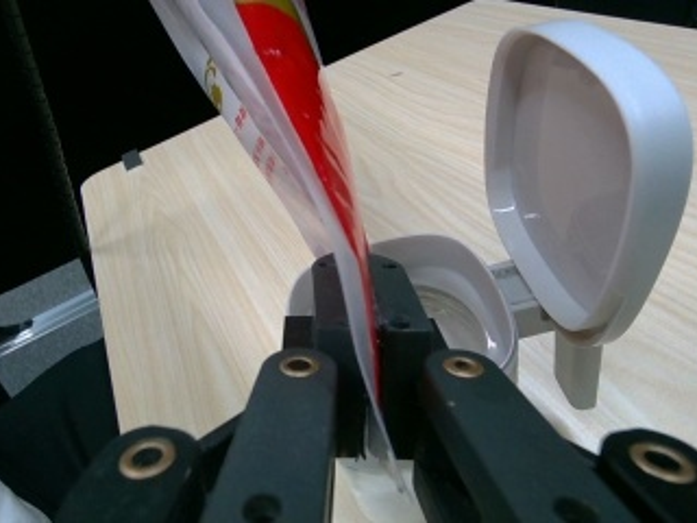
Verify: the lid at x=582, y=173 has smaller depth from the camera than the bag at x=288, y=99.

no

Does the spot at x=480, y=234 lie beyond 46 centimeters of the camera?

no

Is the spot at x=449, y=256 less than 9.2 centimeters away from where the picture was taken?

no

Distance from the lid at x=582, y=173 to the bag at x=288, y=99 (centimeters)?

9.0 centimeters

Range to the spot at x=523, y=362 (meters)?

0.254 meters

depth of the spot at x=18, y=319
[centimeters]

132.8 centimeters

